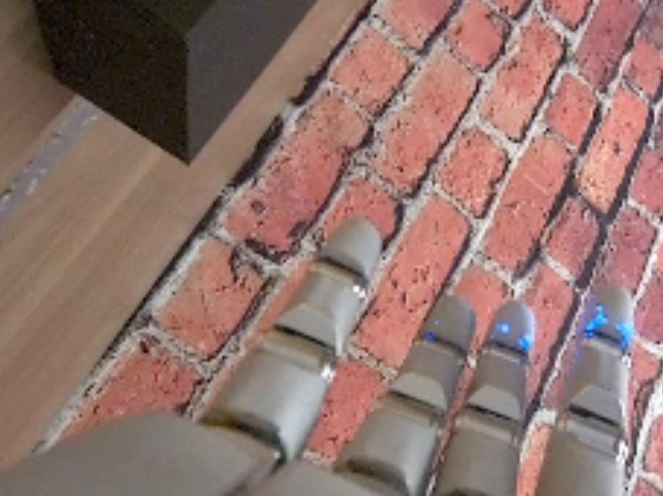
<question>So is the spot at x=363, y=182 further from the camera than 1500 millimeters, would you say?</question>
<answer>No</answer>
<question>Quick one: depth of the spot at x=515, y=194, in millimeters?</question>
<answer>About 712 millimeters</answer>
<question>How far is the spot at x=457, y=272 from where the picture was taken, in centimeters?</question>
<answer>About 65.8 centimeters</answer>
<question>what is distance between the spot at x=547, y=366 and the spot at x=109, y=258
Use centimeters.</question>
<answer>About 40.5 centimeters</answer>
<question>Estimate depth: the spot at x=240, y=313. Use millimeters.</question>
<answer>About 598 millimeters</answer>
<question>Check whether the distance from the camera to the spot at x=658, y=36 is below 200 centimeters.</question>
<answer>Yes</answer>
